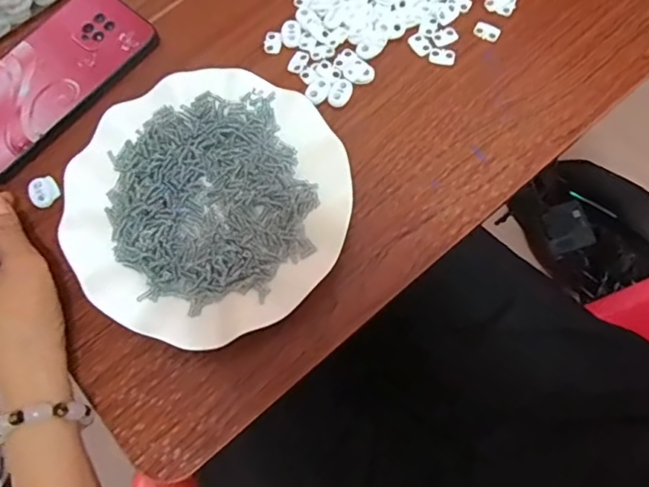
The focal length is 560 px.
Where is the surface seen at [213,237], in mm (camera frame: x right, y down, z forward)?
(-73, -4, 370)

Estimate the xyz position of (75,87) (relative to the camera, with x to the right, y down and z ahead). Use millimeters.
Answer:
(-184, -115, 413)

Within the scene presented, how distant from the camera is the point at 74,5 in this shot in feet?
1.42

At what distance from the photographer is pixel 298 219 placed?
36.7 centimetres

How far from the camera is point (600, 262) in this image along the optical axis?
84.3cm

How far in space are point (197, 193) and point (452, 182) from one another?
6.90 inches

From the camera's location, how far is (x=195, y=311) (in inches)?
13.67

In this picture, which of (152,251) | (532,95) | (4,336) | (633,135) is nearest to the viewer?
(4,336)

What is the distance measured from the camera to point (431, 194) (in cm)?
38.3

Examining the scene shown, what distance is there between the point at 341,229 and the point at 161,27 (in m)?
0.22

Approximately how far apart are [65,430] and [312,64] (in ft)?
0.96

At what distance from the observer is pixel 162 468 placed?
33.6cm

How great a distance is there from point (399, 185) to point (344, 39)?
124 mm

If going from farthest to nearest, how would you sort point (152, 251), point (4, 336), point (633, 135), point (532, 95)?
point (633, 135) > point (532, 95) > point (152, 251) > point (4, 336)

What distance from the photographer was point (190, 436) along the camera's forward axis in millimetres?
341

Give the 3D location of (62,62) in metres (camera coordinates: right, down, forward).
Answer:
(-0.195, -0.135, 0.418)

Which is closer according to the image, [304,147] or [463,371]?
[304,147]

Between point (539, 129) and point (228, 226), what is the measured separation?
0.23 m

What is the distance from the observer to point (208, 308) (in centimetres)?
34.8

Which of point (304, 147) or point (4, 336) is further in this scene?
point (304, 147)

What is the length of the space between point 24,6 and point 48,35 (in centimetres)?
3.7

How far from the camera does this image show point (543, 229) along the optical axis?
0.86 meters

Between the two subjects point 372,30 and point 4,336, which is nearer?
point 4,336
